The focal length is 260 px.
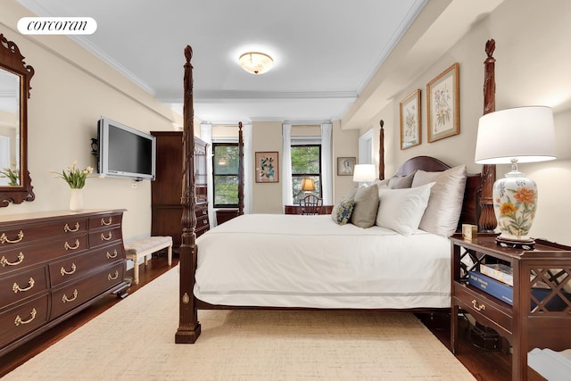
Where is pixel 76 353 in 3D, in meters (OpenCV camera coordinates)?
(-1.32, 1.03, 1.66)

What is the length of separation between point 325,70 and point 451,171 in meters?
2.21

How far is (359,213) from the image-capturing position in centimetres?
226

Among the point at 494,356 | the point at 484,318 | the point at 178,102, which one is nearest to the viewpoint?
the point at 484,318

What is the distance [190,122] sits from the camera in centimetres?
184

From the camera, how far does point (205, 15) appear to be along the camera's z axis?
2.39m

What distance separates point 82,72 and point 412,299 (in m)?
3.82

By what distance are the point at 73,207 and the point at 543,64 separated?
3552 millimetres

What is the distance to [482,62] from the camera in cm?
201

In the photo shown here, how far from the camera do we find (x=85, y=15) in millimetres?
2383

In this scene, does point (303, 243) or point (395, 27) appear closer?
point (303, 243)

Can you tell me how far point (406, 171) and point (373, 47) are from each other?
4.72 ft

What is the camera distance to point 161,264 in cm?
375

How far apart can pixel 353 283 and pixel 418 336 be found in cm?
62

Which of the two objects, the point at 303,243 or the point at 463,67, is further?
the point at 463,67

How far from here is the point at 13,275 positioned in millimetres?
1609

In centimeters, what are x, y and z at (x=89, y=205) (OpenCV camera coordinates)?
(-221, 17, 297)

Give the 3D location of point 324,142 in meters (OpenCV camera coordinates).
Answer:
(0.85, -1.06, 5.77)

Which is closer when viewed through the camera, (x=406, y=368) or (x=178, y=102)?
(x=406, y=368)

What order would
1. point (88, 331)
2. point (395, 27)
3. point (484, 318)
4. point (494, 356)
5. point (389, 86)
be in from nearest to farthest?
1. point (484, 318)
2. point (494, 356)
3. point (88, 331)
4. point (395, 27)
5. point (389, 86)

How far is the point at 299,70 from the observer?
3.50 m

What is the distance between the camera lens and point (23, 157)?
2152 millimetres

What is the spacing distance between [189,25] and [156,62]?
993 mm
